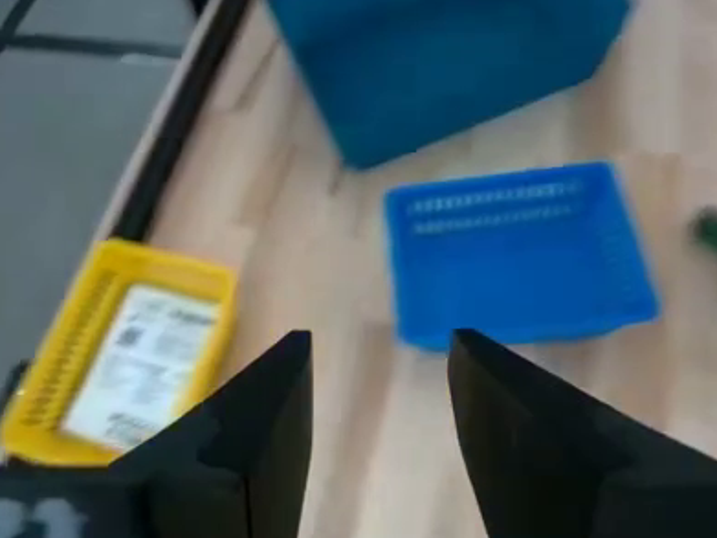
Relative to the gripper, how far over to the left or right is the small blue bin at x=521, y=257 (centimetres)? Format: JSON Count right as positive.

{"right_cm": 12.7}

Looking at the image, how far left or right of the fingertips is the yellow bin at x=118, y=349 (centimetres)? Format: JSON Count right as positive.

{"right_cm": -15.9}

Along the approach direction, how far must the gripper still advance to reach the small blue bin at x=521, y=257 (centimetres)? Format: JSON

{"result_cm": 31.1}

